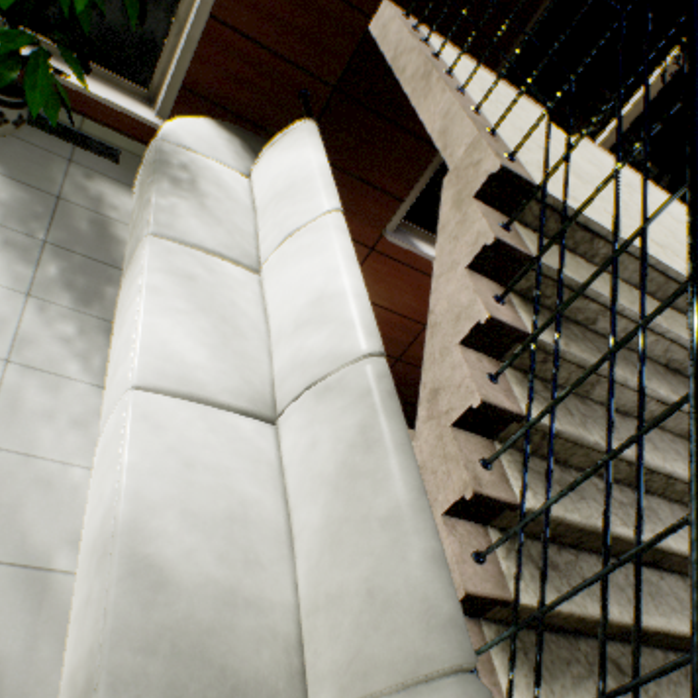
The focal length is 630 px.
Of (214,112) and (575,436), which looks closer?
(575,436)

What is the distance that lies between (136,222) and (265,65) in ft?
6.01

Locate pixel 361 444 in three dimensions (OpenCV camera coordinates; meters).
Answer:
(0.04, 0.33, 2.11)

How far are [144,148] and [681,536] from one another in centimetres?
430

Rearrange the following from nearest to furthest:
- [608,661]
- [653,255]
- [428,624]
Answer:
[428,624] < [608,661] < [653,255]

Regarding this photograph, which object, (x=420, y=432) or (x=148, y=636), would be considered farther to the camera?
(x=420, y=432)

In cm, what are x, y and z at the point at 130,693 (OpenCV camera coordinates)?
(-56, 88, 150)

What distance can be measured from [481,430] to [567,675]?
97 cm

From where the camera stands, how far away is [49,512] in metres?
2.37

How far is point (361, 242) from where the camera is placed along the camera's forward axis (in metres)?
5.66

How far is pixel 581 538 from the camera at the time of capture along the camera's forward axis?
8.35 feet

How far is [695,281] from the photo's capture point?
1.84m

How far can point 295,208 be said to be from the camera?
3.35 m

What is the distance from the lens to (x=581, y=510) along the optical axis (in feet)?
8.13

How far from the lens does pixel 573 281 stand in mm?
2755

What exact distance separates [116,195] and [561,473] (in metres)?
3.34

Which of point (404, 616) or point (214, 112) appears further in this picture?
point (214, 112)

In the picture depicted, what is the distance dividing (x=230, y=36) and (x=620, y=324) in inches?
126

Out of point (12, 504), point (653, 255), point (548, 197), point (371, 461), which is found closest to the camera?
point (371, 461)

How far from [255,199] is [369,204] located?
1.81m

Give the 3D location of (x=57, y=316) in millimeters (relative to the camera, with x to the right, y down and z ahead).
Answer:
(-1488, -155, 3165)

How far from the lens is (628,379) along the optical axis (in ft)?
9.17

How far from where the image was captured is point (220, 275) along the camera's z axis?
10.1 feet
